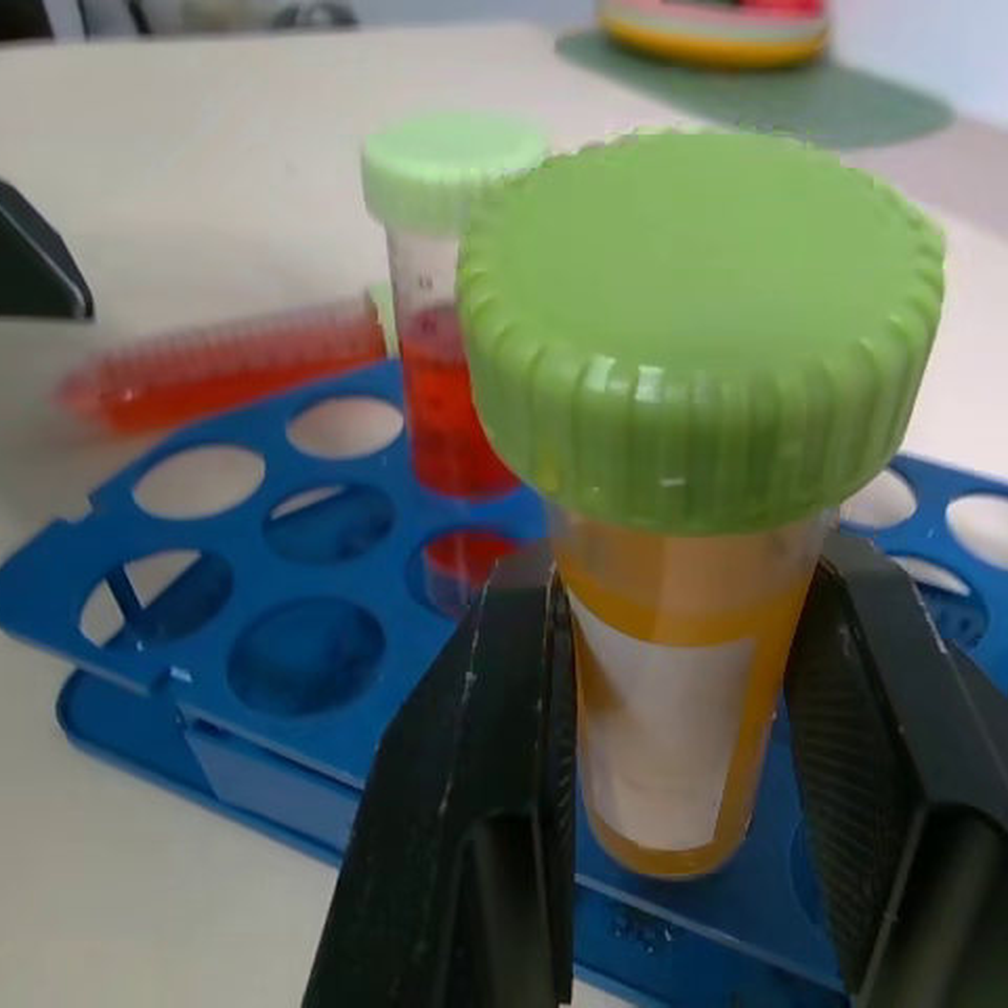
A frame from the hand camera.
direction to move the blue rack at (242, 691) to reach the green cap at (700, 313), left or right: right
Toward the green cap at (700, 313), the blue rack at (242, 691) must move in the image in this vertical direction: up.
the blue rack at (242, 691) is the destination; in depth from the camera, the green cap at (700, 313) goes farther
